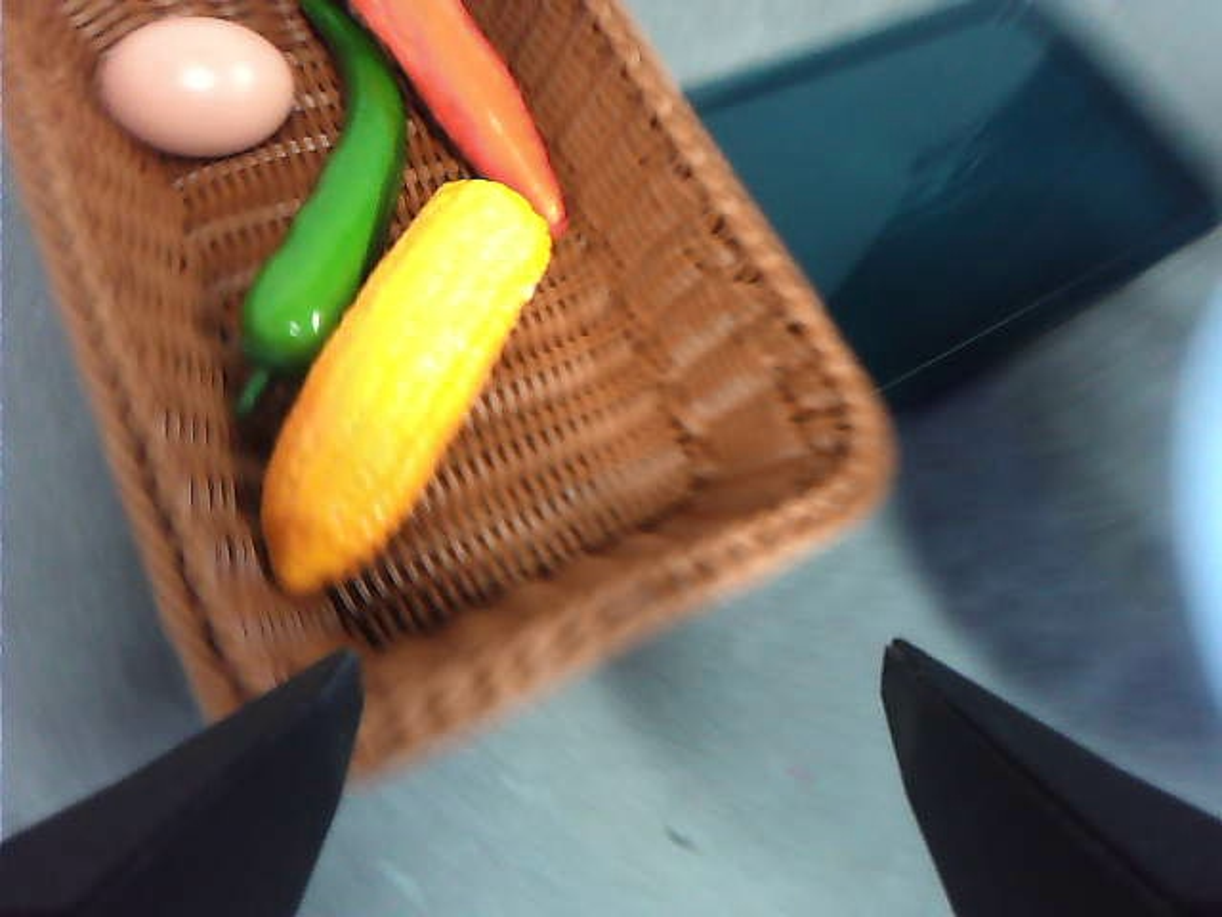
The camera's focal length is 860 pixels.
### If you stood where the camera is, facing the same way, which way, right or left, would you turn your head to look straight at the corn?
left

### For someone standing behind the camera and looking the same way, is the corn to their left or right?
left

